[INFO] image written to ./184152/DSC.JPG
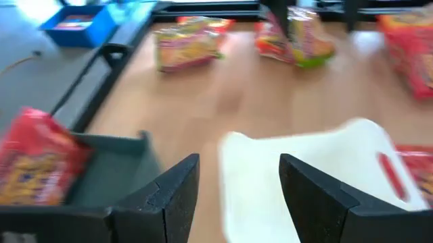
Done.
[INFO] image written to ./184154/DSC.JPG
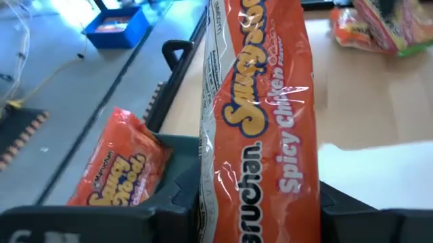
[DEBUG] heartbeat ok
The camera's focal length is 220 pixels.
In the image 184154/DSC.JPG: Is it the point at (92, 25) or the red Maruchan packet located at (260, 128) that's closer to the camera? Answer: red Maruchan packet located at (260, 128)
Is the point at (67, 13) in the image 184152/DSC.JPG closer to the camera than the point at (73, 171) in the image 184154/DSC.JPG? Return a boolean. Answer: false
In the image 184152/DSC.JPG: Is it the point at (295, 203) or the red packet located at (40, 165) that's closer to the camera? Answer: point at (295, 203)
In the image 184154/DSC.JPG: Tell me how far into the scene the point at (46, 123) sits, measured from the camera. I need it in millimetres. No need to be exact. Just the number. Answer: 1829
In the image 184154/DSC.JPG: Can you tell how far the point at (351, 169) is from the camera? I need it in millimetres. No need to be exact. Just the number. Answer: 300
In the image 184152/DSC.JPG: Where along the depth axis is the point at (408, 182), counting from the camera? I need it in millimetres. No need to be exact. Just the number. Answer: 231
